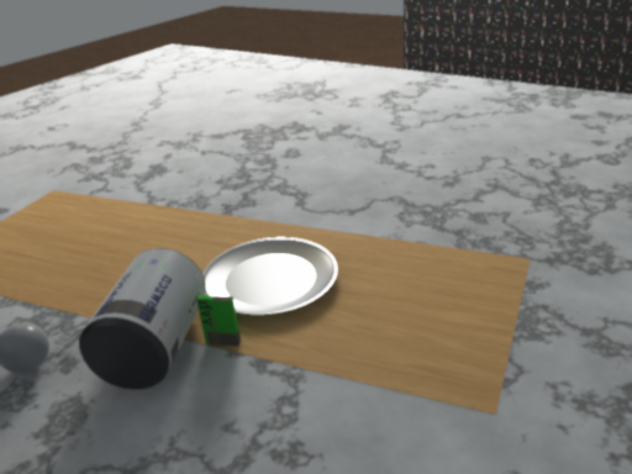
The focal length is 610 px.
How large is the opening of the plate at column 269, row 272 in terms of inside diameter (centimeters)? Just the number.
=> 13.5
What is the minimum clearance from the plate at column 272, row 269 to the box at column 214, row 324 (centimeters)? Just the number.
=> 2.8
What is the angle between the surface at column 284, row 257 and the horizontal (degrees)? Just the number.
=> 3
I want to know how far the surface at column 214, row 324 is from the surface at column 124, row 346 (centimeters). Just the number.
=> 8.4
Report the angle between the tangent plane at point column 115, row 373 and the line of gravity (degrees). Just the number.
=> 0
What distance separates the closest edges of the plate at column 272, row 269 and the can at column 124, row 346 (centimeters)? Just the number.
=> 1.1
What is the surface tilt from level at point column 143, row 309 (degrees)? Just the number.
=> 28
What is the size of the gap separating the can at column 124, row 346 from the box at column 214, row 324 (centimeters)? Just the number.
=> 0.7
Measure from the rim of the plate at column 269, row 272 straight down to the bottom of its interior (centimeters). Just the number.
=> 0.7
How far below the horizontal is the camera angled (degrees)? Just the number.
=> 30
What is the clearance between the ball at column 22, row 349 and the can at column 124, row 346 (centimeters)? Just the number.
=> 4.9
